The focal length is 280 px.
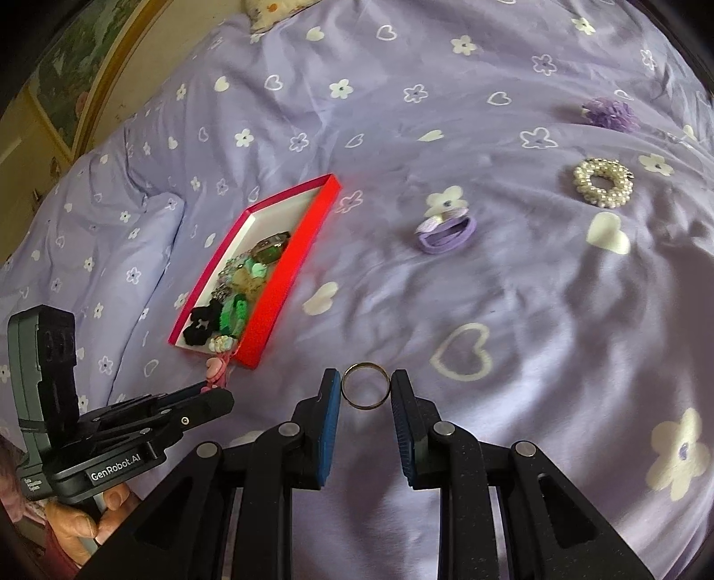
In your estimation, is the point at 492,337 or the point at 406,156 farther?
the point at 406,156

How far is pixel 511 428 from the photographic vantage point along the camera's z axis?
10.4cm

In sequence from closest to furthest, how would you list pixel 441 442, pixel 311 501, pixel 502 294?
pixel 441 442 → pixel 311 501 → pixel 502 294

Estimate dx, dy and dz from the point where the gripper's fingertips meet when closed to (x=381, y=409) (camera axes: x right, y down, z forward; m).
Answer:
(0.009, 0.021, 0.015)

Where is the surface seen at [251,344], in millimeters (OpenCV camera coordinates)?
(-104, 36, 239)

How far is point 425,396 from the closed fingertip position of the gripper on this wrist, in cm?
3.4

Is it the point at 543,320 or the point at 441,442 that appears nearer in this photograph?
the point at 441,442

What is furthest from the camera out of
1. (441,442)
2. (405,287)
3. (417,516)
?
(405,287)

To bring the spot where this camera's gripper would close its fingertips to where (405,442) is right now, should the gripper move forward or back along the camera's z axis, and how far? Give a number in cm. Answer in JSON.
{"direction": "back", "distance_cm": 5.3}

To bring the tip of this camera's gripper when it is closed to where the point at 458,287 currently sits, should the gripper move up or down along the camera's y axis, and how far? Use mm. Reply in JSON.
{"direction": "up", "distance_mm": 49}

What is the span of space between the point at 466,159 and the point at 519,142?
67mm

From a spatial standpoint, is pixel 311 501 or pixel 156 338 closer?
pixel 311 501

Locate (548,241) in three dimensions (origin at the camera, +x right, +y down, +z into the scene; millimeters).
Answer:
(131, -46, 158)

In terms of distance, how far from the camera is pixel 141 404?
0.479 ft

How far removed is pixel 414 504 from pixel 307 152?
54.7 cm

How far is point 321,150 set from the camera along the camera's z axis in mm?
447

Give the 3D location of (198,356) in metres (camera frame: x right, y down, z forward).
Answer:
(-0.217, 0.067, 0.311)

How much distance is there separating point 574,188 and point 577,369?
157mm

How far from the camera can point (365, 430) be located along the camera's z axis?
0.142m

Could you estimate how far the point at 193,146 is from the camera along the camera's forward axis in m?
0.515

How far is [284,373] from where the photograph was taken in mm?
207

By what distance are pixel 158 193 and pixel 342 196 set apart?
2.507 ft

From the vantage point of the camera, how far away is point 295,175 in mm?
461

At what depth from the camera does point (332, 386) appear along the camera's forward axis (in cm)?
10.4

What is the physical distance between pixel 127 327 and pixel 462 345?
75.2 centimetres

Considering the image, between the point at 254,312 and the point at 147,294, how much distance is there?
22.83 inches

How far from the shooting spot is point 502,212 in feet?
0.630
